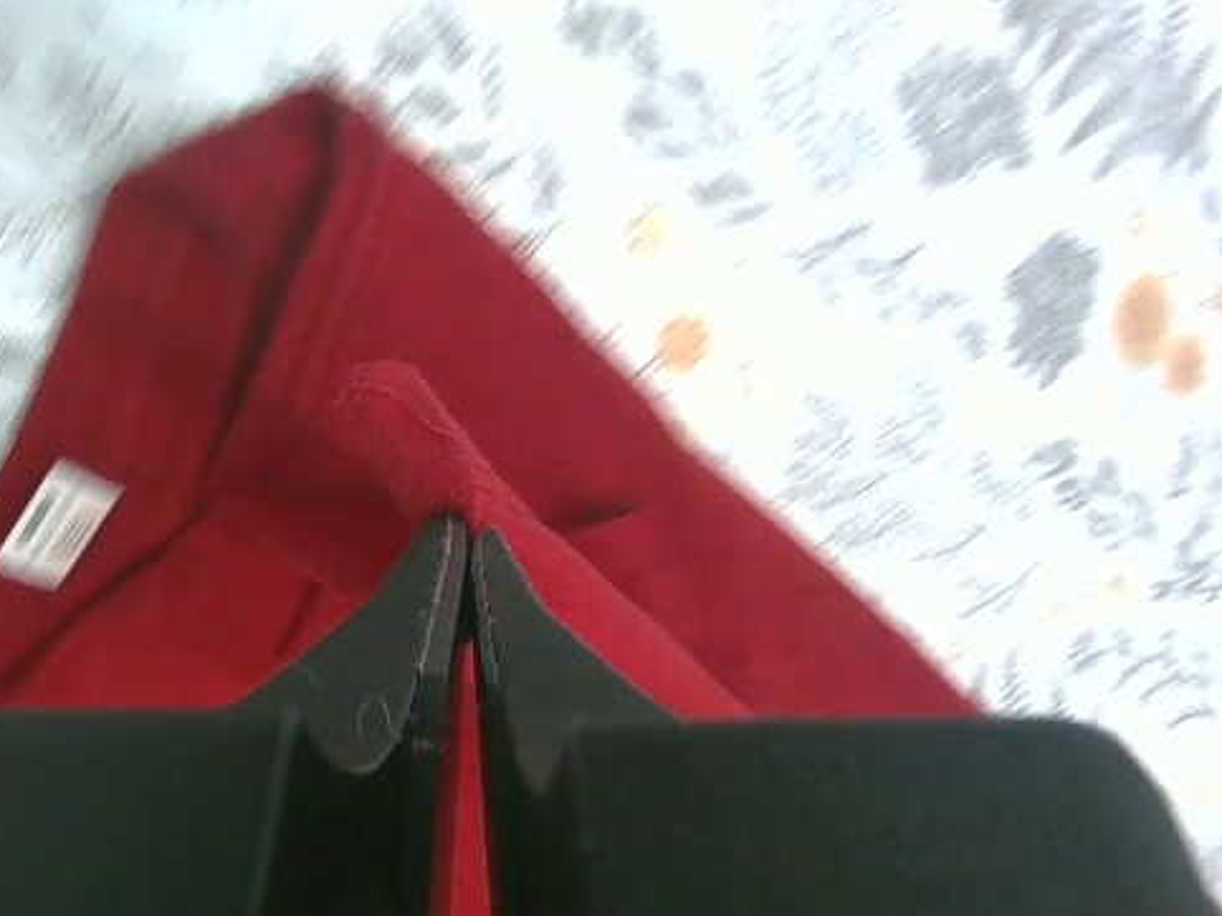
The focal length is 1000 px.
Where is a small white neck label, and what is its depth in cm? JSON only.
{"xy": [72, 502], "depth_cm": 24.5}
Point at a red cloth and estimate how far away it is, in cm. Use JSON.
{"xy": [307, 363], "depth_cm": 25.4}
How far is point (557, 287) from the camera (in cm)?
29.7
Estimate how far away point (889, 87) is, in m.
0.339
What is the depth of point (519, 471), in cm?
29.0
